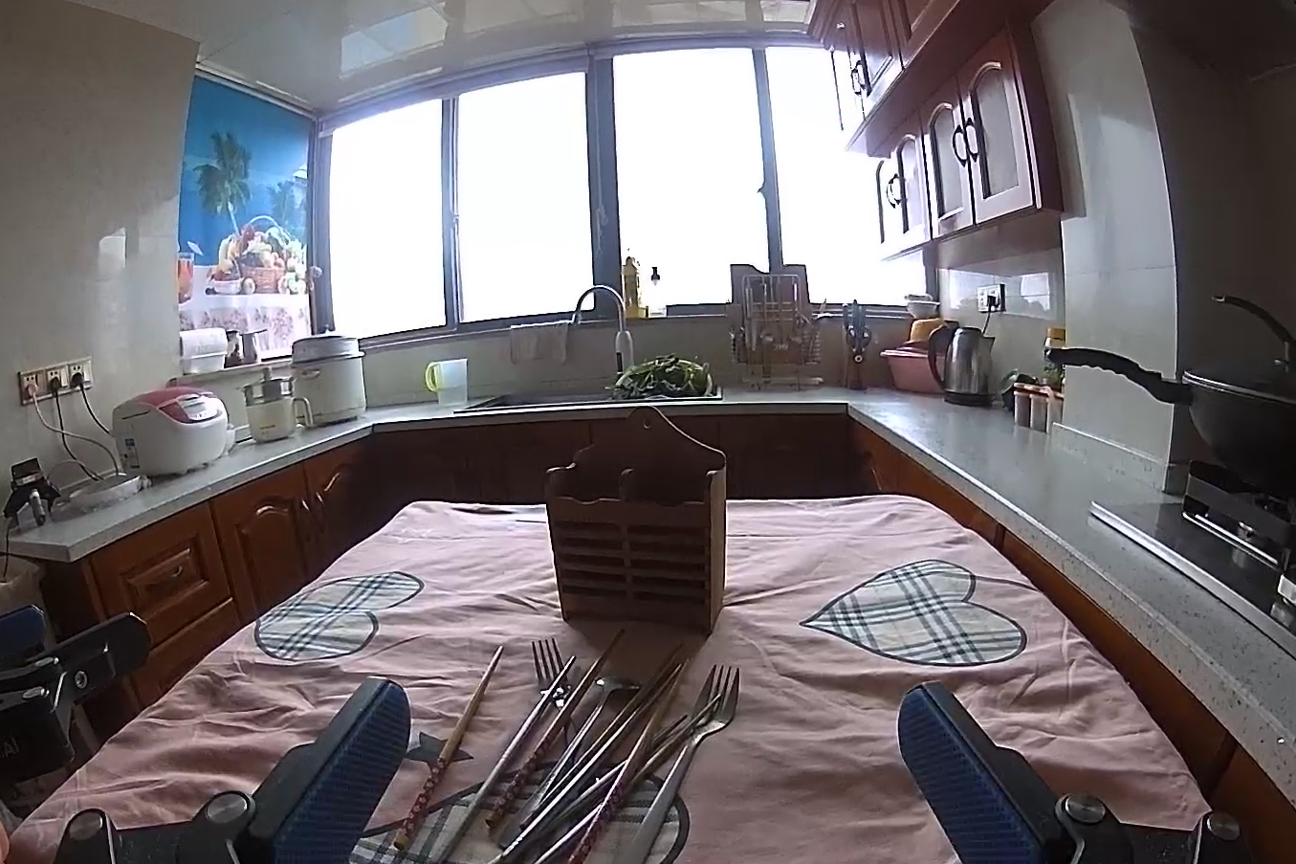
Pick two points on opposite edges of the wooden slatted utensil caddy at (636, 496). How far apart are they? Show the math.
Actual span ≈ 19.1 cm
Edge pixels: (636, 409), (636, 620)
Span in pixels = 620 − 409 = 211 px
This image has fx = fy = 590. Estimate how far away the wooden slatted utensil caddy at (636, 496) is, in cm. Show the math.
Distance = focal length × actual span / span in pixels = 590 × 19.1 / 211 = 53.4 cm
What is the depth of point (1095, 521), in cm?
53.9
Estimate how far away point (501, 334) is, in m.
2.126
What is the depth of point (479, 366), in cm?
216.9
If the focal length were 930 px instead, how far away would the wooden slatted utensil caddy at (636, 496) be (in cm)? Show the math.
Distance = focal length × actual span / span in pixels = 930 × 19.1 / 211 = 84.2 cm
